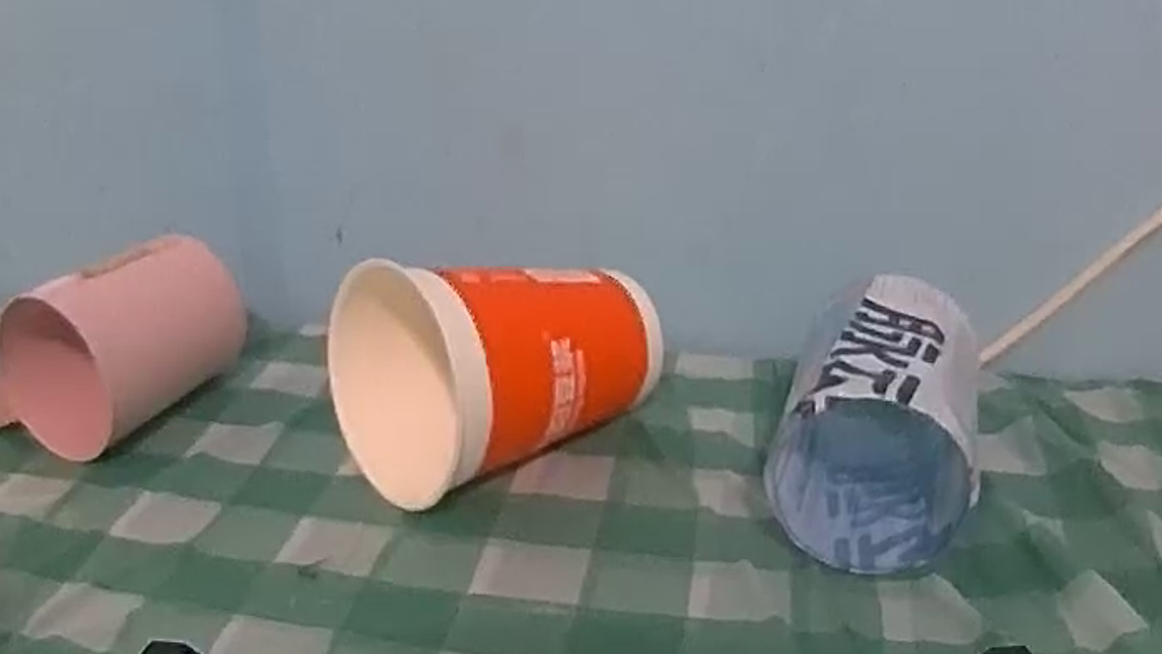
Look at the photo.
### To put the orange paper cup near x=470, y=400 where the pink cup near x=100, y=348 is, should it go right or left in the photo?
left

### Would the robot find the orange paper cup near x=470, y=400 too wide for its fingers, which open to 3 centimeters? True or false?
True

